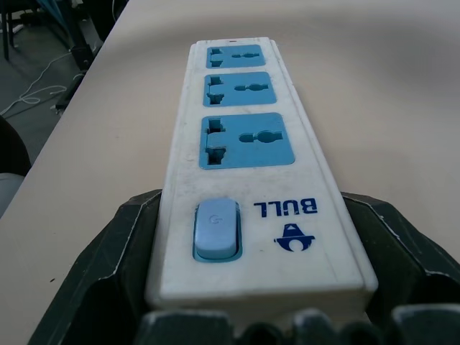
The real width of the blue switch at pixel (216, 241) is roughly 1.1 centimetres.
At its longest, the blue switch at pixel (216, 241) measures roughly 1.7 centimetres.
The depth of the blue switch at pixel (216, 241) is 6.8 centimetres.
